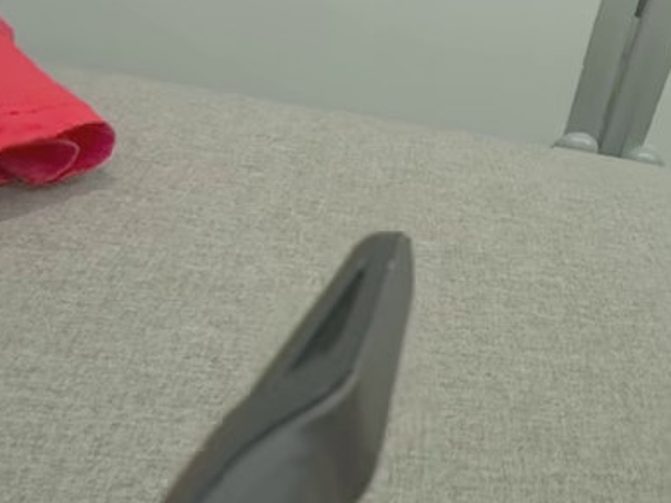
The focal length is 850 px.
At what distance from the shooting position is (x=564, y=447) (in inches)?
9.63

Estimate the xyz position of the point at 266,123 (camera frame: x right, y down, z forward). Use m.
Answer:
(-0.030, -0.060, 0.410)

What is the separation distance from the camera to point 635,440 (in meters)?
0.248

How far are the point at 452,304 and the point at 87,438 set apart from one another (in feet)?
0.393

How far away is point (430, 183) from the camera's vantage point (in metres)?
0.368

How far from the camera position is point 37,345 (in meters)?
0.267

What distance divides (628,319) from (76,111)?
0.209 meters

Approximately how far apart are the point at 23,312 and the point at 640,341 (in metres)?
0.196

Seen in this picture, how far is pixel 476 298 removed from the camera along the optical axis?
297mm

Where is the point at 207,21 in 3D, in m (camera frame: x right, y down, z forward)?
(-0.096, -0.181, 0.698)

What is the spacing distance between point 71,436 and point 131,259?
0.076 m

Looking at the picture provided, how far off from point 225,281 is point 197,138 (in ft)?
0.346

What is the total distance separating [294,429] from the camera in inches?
3.18

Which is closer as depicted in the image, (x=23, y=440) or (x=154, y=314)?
(x=23, y=440)

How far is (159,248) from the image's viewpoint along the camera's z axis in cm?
30.7

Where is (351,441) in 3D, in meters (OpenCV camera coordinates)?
(0.002, 0.019, 0.086)

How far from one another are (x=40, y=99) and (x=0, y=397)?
4.50 inches

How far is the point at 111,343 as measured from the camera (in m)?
0.268

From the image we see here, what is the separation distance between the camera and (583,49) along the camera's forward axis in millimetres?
675
